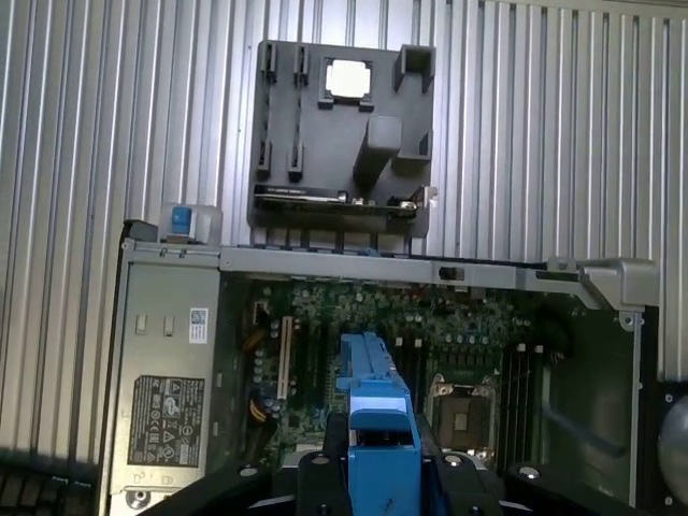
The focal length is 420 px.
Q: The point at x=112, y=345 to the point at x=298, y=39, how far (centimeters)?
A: 39.1 centimeters.
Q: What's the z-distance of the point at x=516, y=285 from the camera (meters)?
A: 0.322 meters.
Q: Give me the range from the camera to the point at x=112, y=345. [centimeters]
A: 30.2 centimeters.
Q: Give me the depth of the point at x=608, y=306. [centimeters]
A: 33.4 centimeters.
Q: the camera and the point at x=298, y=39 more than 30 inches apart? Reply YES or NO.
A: NO.
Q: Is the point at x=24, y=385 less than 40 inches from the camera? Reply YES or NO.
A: YES.
